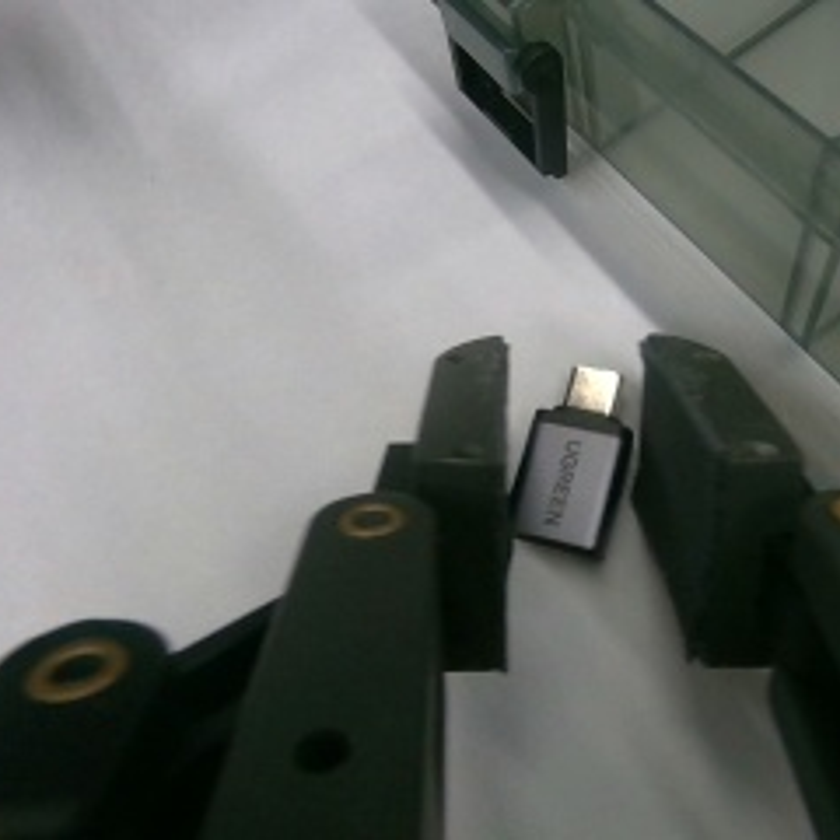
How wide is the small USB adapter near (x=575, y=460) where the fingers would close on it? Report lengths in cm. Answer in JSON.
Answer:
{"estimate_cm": 1.3}
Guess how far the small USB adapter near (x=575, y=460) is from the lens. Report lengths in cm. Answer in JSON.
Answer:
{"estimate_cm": 10.2}
